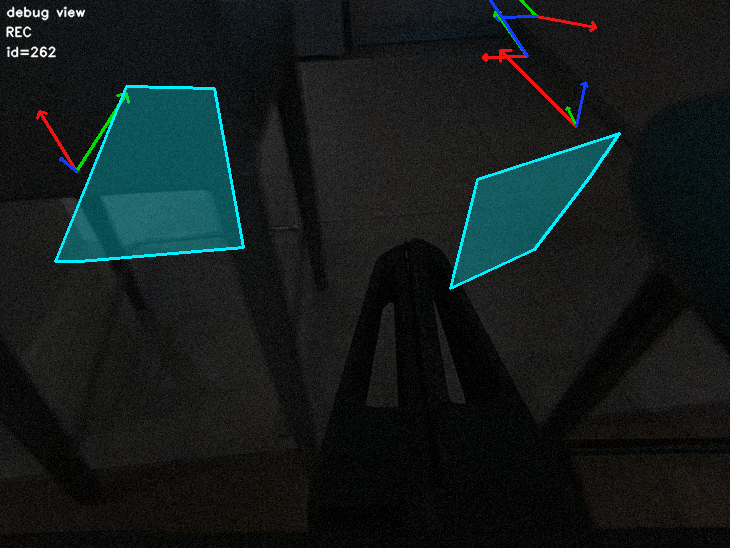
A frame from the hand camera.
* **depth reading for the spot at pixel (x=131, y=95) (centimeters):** 35
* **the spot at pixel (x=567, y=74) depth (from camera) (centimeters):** 169
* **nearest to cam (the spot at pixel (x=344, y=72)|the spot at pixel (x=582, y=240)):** spot at pixel (x=582, y=240)
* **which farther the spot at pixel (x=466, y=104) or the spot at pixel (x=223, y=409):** spot at pixel (x=466, y=104)
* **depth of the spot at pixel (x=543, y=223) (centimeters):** 119
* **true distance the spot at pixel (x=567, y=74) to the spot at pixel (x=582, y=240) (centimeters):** 86
